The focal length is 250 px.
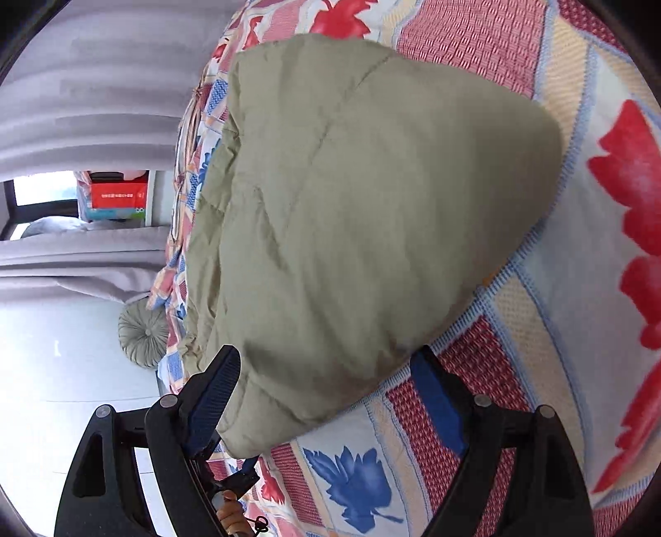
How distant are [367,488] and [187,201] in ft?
2.55

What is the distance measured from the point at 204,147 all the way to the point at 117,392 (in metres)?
1.18

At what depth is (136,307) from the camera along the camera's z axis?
1.01 meters

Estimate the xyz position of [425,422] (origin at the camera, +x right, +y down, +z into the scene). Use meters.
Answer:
(0.065, 0.089, 0.136)

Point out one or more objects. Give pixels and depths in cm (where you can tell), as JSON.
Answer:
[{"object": "grey curtain", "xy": [103, 103]}, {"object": "round pleated cushion", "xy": [142, 335], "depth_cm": 100.8}, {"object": "patchwork bedspread", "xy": [537, 371]}]

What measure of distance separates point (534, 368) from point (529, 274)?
44 mm

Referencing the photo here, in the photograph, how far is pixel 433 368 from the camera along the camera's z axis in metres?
0.09

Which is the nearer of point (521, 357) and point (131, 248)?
point (521, 357)

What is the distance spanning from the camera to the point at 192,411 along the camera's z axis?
67 mm

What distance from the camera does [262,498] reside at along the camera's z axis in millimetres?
408

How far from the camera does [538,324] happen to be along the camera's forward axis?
82 millimetres

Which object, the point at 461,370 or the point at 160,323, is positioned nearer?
the point at 461,370

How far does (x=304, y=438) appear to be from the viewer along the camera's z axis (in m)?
0.26

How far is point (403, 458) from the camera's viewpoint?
5.85 inches

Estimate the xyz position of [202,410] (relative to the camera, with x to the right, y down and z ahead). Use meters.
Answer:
(-0.041, 0.044, 0.072)

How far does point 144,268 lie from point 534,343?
1.40m

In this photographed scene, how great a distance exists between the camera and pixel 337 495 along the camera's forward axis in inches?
8.48

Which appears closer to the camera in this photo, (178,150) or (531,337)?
(531,337)
